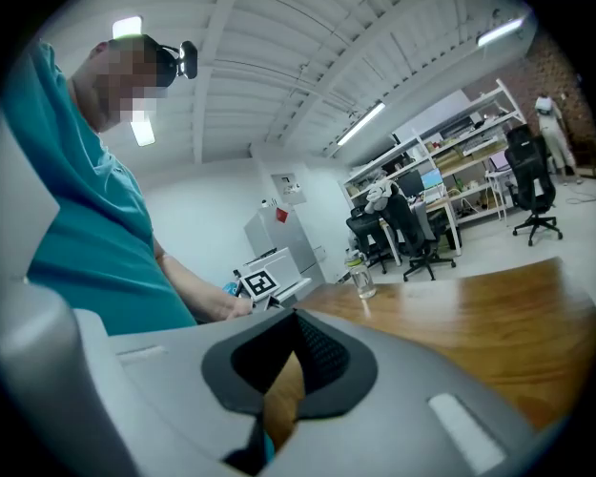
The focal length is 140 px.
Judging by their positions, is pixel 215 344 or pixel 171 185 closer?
pixel 215 344

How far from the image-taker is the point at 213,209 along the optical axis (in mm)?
2384

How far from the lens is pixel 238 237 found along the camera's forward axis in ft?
8.27

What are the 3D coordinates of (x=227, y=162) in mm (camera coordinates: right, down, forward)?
(-1531, -1641, 2722)

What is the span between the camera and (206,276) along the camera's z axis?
210.2 cm

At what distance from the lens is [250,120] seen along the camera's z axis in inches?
88.46

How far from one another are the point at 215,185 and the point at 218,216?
65.5 cm

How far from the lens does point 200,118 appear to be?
1577 millimetres

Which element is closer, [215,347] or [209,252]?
[215,347]

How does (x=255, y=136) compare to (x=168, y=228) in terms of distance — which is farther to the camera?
(x=255, y=136)

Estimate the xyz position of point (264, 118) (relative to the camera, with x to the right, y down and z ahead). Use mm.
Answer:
(-668, -2400, 2347)

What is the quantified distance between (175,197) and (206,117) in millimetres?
1503

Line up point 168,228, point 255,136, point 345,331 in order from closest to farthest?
point 345,331 → point 168,228 → point 255,136

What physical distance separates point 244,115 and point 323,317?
3.23 m

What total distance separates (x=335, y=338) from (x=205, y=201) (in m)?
2.94

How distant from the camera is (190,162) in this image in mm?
2292

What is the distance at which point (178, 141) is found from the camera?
181.0 cm

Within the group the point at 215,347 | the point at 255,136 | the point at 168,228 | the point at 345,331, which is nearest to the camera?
the point at 215,347

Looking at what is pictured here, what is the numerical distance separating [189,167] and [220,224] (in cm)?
140.3

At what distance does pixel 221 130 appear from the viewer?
7.054 ft

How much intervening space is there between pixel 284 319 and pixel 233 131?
334.1 centimetres

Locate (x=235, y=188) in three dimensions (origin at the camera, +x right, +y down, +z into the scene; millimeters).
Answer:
(-1268, -1007, 2676)

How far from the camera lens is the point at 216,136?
7.322ft
